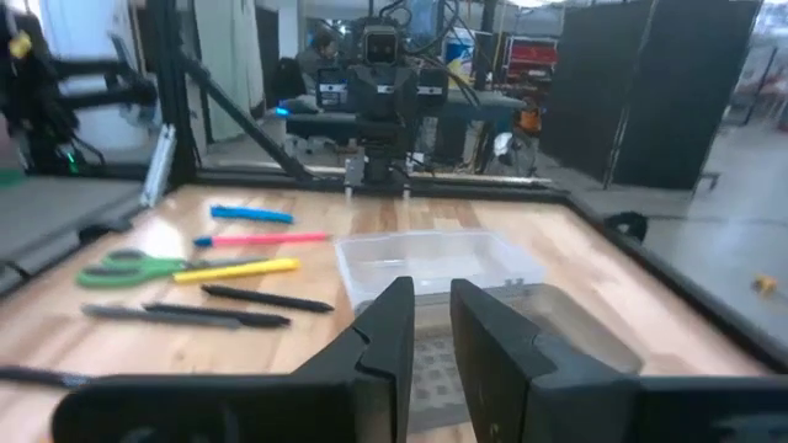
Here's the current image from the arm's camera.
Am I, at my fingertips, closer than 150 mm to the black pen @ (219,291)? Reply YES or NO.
NO
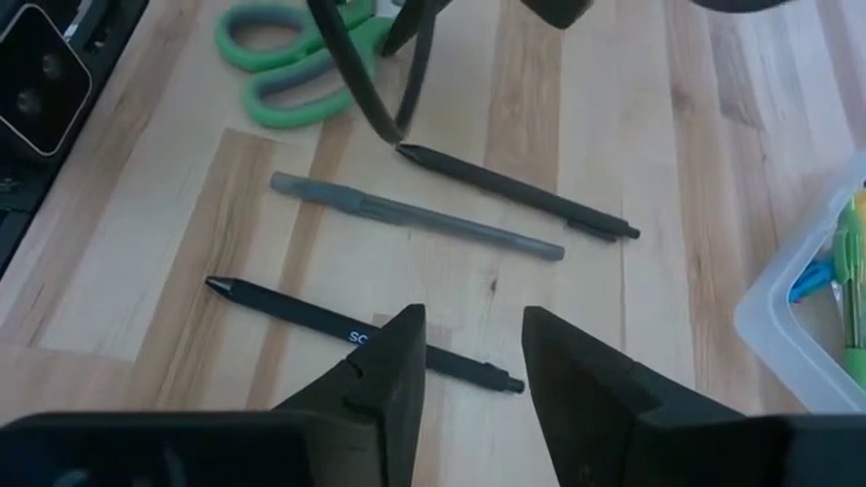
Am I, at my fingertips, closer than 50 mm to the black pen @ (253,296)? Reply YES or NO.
NO
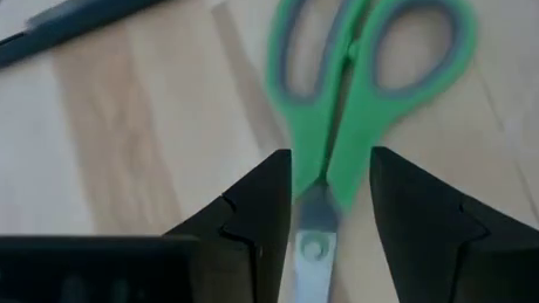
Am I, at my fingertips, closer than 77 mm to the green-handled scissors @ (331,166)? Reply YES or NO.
YES
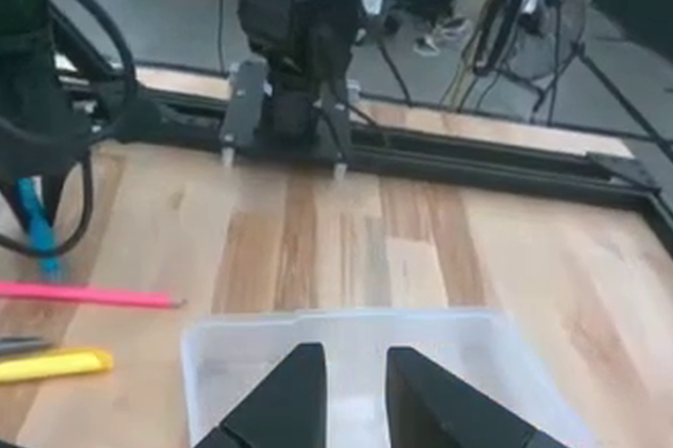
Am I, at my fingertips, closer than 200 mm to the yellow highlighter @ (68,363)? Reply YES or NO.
NO
